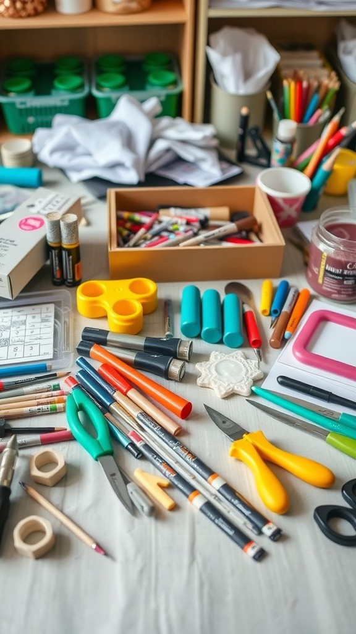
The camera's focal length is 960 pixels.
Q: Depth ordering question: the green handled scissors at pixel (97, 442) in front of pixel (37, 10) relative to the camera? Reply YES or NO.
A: YES
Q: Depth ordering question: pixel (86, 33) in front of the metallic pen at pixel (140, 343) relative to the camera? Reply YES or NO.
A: NO
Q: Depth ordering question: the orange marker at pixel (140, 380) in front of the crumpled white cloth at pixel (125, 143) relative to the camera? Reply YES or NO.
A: YES
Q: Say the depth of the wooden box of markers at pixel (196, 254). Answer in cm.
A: Looks like 129.0 centimeters.
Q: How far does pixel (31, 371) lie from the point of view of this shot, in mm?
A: Maybe 1169 millimeters.
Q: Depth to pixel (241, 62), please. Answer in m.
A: It's about 1.542 meters away.
